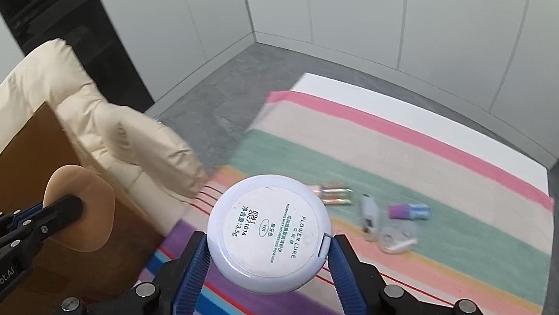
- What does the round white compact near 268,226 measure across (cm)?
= 5.4
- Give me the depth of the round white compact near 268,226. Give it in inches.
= 4.4
